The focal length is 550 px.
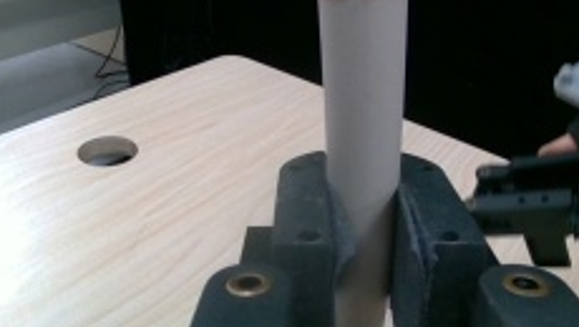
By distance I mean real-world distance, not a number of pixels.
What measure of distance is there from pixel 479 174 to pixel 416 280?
0.200 metres

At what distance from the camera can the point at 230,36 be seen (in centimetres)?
140.8

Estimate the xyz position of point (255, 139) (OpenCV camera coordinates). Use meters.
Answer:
(-0.031, -0.022, 0.505)

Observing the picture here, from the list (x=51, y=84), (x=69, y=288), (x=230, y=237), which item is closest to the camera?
(x=69, y=288)

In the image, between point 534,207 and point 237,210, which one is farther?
point 237,210

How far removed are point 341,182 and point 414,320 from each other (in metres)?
0.025

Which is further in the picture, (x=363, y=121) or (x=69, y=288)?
(x=69, y=288)

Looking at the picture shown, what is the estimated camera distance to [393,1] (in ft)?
0.249

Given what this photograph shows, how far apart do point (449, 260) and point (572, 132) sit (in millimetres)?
164

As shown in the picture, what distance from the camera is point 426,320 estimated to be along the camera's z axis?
7.8cm

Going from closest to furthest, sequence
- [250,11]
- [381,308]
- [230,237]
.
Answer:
[381,308] < [230,237] < [250,11]

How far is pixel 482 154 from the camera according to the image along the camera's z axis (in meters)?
0.525

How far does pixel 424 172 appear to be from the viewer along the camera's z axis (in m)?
0.102

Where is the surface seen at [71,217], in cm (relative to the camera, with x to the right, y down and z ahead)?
(-15.5, 3.9, 39.4)

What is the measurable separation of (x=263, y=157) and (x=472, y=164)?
0.644ft

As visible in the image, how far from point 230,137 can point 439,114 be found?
755 millimetres

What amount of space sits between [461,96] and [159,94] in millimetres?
738

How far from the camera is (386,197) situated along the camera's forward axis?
0.093 meters

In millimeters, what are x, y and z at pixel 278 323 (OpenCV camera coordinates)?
(-1, 19, 64)

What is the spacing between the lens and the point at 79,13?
5.169ft

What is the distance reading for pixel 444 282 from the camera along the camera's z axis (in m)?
0.076

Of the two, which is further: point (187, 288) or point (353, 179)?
point (187, 288)

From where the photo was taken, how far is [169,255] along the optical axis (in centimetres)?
37.2
